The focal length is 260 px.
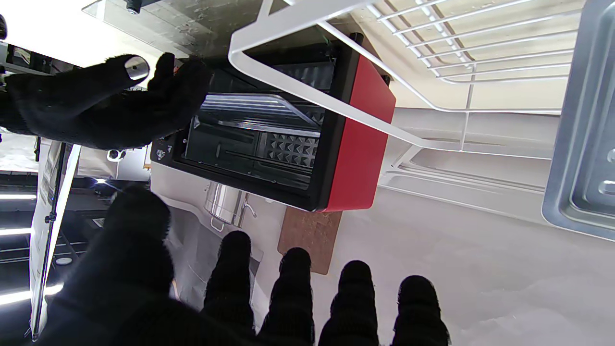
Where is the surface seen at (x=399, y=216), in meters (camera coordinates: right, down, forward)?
(0.209, 0.077, 0.523)

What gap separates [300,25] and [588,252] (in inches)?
20.94

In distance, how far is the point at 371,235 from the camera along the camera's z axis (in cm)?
55.2

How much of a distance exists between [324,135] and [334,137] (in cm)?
1.1

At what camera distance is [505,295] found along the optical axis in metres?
0.420

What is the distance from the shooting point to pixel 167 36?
0.385 m

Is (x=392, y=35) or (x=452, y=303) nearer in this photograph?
(x=392, y=35)

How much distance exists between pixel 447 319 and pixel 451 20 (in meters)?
0.472

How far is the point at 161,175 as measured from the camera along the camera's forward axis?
104.1cm

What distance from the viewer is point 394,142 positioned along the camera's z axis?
1.735 ft

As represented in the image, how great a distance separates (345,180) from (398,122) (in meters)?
0.310

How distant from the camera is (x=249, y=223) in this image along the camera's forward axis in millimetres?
727

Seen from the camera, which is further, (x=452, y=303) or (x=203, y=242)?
(x=203, y=242)

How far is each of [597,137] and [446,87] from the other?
0.197 metres

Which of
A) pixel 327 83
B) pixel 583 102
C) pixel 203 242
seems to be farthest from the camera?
pixel 203 242

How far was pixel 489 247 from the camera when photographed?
1.437 feet

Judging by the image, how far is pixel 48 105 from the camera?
181mm

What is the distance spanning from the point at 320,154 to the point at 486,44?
0.184m

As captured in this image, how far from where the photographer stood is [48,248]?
962mm

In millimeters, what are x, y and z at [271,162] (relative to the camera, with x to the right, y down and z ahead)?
(-43, -31, 495)

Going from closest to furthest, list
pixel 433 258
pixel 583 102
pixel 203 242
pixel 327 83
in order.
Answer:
pixel 583 102, pixel 327 83, pixel 433 258, pixel 203 242

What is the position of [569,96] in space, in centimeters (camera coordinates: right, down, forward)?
(17.6, -5.2, 16.4)

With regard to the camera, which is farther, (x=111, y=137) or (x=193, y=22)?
(x=193, y=22)
